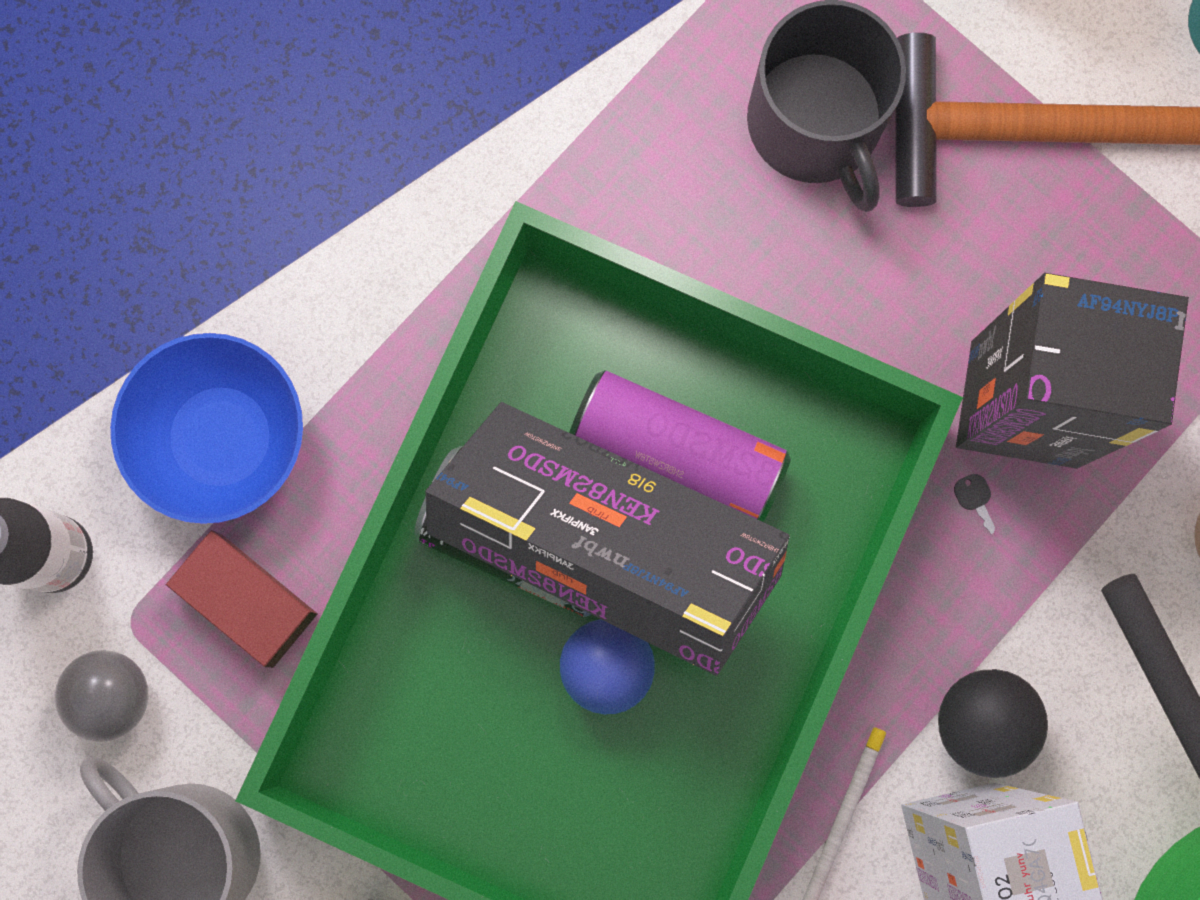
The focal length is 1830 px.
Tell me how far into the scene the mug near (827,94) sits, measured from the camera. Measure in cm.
121.6

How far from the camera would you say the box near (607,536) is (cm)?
106.7

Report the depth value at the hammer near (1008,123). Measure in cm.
119.3

